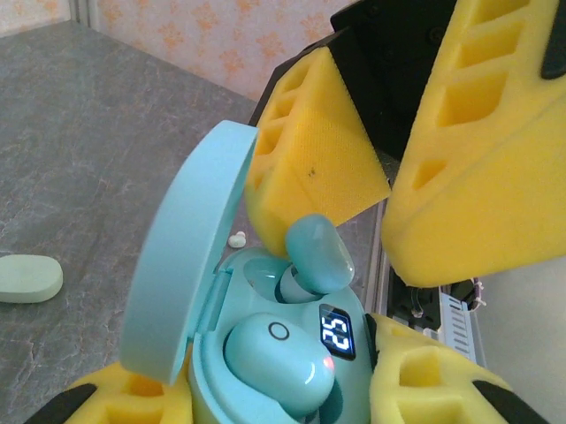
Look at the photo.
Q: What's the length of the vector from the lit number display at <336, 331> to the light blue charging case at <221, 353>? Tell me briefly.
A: Somewhere around 1.1 in.
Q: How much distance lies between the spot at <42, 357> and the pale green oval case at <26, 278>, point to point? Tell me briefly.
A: Best guess: 2.7 in.
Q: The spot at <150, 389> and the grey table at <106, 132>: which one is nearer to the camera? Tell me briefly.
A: Should be the spot at <150, 389>.
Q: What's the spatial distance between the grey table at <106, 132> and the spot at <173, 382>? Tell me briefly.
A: It's about 20.6 in.
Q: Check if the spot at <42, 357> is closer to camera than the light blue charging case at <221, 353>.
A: No.
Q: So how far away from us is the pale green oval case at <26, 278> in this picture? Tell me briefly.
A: 12.0 in from the camera.
